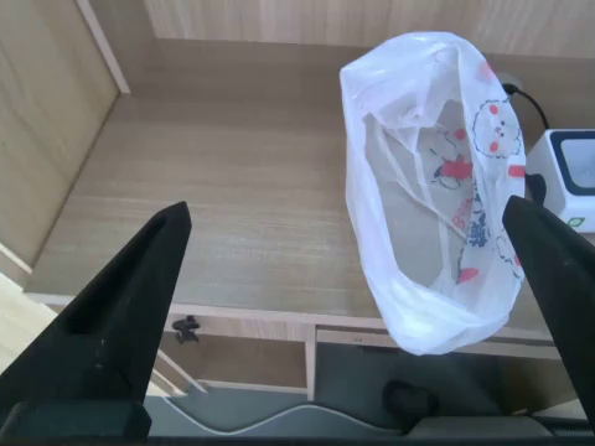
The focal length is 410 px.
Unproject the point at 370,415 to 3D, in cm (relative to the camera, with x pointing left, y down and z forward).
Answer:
(-17.4, 47.2, 100.2)

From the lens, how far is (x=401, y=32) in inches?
25.62

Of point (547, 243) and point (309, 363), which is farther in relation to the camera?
point (309, 363)

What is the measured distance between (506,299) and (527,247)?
27.8cm

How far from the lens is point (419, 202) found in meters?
0.50

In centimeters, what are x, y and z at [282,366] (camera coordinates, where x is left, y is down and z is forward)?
(3.8, 33.1, 95.3)

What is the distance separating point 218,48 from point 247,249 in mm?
381

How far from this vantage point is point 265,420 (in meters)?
1.00

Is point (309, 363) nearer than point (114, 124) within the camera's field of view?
No

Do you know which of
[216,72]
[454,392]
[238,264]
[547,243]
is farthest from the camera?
[454,392]

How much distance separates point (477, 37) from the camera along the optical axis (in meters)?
0.65

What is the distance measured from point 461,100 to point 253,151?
263 millimetres

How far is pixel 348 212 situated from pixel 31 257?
1.153 feet

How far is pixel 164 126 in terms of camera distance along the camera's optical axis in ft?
1.88

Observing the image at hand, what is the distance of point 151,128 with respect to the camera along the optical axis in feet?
1.88

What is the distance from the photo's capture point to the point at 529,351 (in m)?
0.50

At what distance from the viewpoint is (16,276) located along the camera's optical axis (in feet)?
1.46

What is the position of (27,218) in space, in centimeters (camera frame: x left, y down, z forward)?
(28.9, -0.4, 44.7)

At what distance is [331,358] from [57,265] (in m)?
0.78

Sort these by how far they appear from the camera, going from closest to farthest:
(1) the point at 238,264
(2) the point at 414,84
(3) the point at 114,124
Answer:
1. (1) the point at 238,264
2. (2) the point at 414,84
3. (3) the point at 114,124

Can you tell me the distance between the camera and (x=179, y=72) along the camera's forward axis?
2.097 ft

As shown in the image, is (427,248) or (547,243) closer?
(547,243)

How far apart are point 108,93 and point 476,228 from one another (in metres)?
0.52
